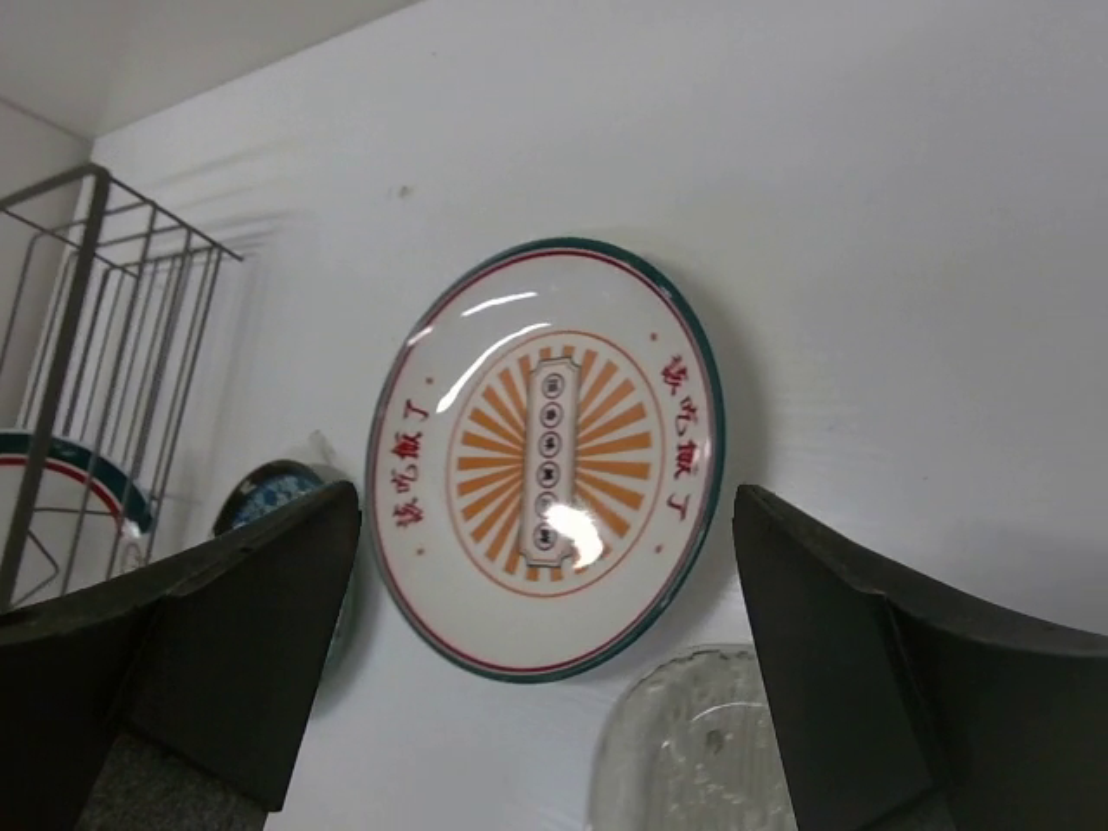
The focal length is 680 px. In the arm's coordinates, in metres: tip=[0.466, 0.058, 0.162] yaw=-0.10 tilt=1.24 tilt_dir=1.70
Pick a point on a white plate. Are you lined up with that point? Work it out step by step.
White plate: at (544, 466)
Going straight down, the gripper lands at: (758, 550)
Gap right in the picture ~ -0.097 m
Gap up in the picture ~ 0.043 m
Picture right, in the arm's axes = (cos(yaw), sin(yaw)) = (cos(-0.10), sin(-0.10)) = (0.995, -0.100)
Picture up, in the arm's axes = (-sin(yaw), cos(yaw)) = (0.100, 0.995)
Move = gap right * picture right + gap up * picture up = -0.097 * (0.995, -0.100) + 0.043 * (0.100, 0.995) = (-0.092, 0.052) m
New position = tip + move = (0.466, 0.058) + (-0.092, 0.052) = (0.374, 0.110) m
Distance to move = sqrt((-0.092)**2 + 0.052**2) = 0.106 m
Lined up (within 0.02 m)? 0.106 >= 0.02, so no
